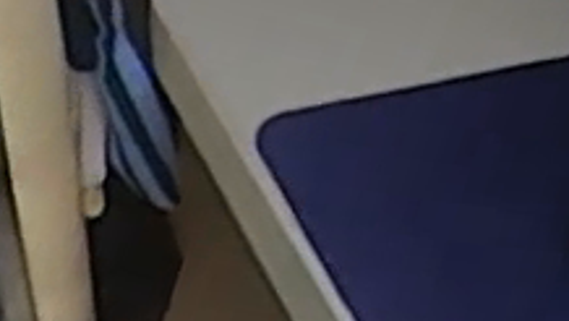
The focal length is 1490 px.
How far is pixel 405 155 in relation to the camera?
0.606 metres

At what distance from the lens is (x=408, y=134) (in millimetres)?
610

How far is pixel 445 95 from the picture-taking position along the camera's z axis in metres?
0.622

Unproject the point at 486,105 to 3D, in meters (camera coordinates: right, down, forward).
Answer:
(0.083, -0.023, 0.617)

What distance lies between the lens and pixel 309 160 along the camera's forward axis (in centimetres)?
60.1

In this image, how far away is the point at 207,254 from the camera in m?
0.903

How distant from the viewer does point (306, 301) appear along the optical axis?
0.562 m

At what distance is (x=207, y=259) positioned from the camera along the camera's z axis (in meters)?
0.906

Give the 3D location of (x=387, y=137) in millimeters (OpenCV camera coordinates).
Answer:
(42, -10, 611)

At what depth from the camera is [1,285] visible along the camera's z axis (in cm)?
67.4

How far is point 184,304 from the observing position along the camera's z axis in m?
0.928

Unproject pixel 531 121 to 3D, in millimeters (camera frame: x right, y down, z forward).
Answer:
(101, -16, 613)
